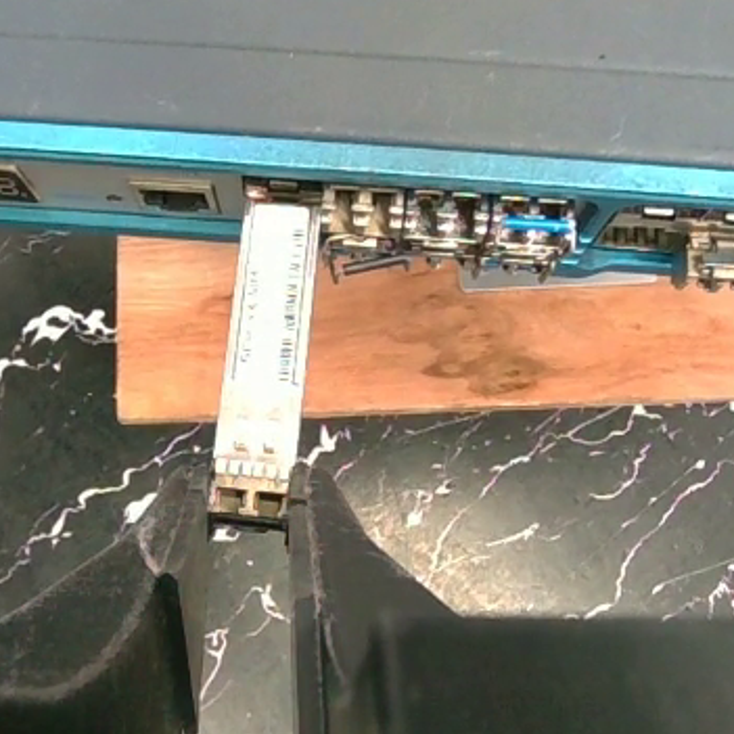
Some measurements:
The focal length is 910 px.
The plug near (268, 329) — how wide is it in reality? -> Roughly 0.013m
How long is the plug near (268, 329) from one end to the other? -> Roughly 0.053m
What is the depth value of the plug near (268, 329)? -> Roughly 0.147m
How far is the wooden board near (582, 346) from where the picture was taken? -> Roughly 0.448m
